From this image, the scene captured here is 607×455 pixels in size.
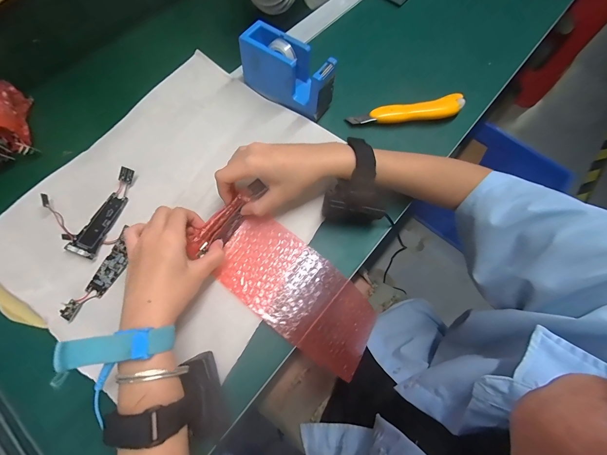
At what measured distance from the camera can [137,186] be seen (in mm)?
357

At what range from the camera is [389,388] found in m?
0.406

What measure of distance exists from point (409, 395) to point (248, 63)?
0.470 metres

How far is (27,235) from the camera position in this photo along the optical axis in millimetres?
318

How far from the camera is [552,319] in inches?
8.80

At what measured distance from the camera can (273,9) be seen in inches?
16.49

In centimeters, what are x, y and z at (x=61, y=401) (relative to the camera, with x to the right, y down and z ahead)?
(-26.6, 19.1, 30.4)

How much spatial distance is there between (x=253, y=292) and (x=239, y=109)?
0.269 m

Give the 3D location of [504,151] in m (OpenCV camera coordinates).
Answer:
(0.838, -0.316, 1.155)

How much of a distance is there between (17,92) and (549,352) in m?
0.687

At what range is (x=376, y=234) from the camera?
1.172ft

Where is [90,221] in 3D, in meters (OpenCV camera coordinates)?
(-0.257, -0.007, 0.334)

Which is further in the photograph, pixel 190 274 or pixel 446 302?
pixel 446 302

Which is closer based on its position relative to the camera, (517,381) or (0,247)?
(517,381)

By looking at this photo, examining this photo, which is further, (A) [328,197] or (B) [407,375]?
(B) [407,375]

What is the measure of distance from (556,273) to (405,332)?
0.278 metres

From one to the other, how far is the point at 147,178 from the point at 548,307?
17.84 inches

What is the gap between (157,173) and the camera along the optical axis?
369mm

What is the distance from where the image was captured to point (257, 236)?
33.9 centimetres

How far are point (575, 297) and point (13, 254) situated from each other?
544 mm

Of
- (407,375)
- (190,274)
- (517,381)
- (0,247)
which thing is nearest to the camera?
(517,381)

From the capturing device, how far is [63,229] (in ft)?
1.085

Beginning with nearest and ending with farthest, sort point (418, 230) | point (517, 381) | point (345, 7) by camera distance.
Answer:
1. point (517, 381)
2. point (345, 7)
3. point (418, 230)
